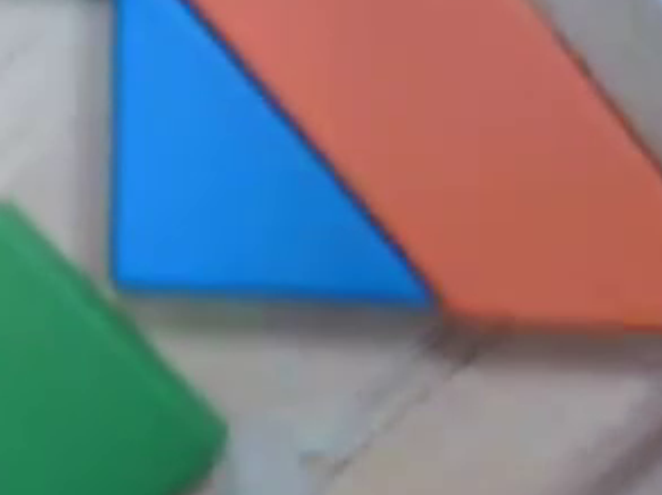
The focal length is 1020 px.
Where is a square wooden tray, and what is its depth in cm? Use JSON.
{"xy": [516, 478], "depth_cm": 12.0}
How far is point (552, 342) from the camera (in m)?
0.12
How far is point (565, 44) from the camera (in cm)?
10.4
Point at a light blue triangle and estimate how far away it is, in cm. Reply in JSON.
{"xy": [224, 206], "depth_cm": 10.6}
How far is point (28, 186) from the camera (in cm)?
11.3
